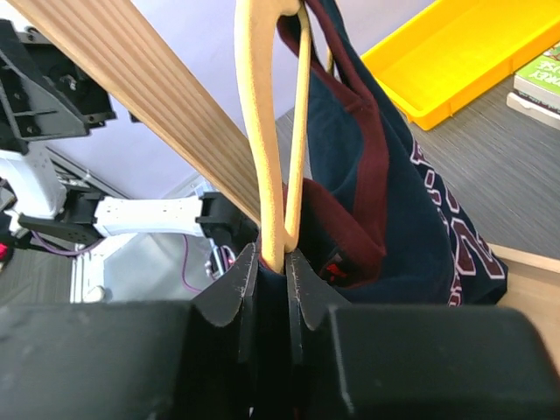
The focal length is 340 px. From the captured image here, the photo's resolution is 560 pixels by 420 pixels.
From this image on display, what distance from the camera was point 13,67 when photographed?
11.04 inches

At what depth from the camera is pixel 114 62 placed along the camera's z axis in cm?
19.8

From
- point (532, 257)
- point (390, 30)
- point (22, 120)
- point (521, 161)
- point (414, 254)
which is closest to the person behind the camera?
point (414, 254)

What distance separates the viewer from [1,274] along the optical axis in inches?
114.58

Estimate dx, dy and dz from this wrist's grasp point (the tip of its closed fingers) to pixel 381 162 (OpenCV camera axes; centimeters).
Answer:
(5.9, -4.4, 4.1)

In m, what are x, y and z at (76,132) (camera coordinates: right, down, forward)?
(-0.175, -0.066, 0.290)

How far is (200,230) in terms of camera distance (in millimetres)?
616

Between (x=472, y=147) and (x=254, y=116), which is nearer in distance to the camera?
(x=254, y=116)

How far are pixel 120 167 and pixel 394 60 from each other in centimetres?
69.8

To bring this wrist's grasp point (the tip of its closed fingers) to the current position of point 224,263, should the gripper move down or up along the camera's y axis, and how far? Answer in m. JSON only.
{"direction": "down", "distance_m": 0.097}

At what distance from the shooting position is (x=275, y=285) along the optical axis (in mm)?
115

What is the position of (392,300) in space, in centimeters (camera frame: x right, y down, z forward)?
(5.7, 4.7, 17.6)

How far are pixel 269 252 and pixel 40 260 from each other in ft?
10.585

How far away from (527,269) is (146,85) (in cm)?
47.9

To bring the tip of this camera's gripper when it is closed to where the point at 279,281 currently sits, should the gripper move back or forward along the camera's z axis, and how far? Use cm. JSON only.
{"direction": "back", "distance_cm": 3.3}

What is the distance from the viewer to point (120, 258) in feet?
3.010

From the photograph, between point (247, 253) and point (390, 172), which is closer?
point (247, 253)

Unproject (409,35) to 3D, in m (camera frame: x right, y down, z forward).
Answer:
(0.280, -0.379, 0.739)

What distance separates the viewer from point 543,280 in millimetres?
434

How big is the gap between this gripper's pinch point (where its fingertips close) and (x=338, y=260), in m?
0.040

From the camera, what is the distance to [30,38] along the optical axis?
1.037 feet

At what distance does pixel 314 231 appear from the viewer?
168 millimetres

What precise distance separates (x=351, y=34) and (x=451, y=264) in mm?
762

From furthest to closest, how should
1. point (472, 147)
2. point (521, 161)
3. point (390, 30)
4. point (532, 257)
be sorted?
point (390, 30)
point (472, 147)
point (521, 161)
point (532, 257)

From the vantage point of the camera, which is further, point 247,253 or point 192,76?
point 192,76

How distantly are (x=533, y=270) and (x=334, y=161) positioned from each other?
14.93 inches

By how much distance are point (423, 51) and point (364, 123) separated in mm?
683
